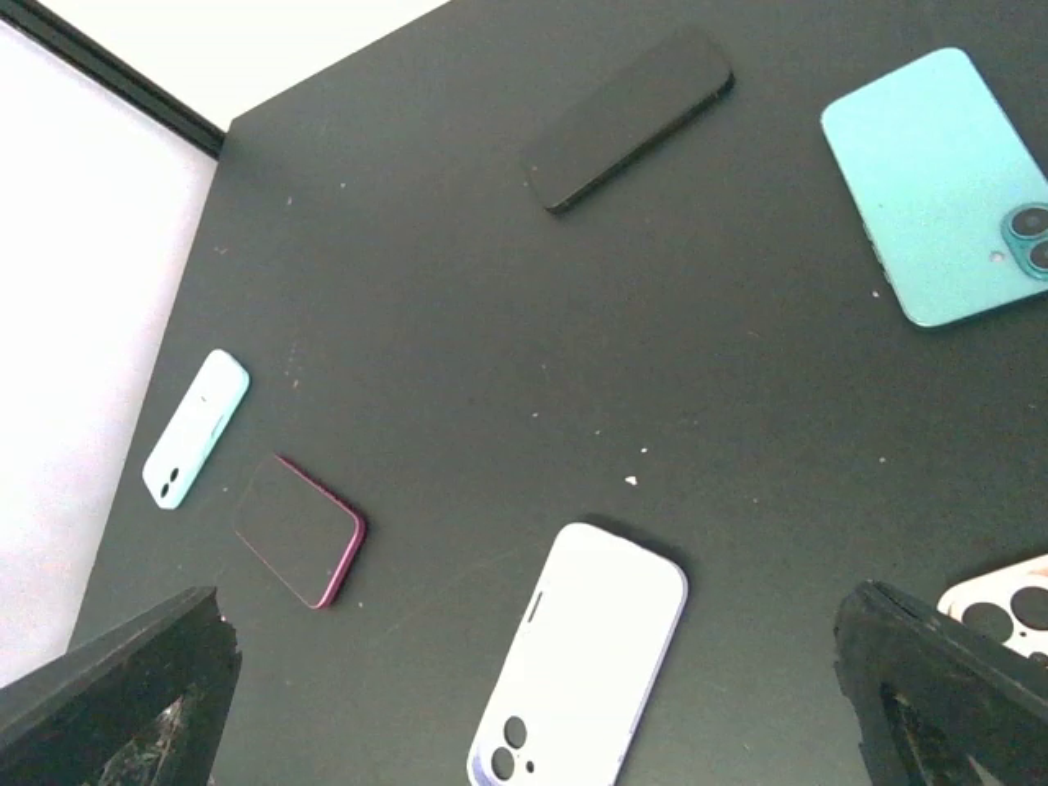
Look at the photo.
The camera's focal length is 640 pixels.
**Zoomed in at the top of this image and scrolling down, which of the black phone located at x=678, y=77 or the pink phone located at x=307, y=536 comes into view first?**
The black phone.

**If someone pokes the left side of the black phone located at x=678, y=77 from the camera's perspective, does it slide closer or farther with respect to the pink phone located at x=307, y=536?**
Farther.

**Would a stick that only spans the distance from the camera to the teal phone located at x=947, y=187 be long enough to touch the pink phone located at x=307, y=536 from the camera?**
No.

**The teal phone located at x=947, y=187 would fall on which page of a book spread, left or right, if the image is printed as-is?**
Right.

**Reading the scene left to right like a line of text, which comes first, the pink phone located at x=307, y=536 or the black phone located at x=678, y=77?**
The pink phone.

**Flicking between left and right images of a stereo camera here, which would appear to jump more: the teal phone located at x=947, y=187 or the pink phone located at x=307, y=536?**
The teal phone.

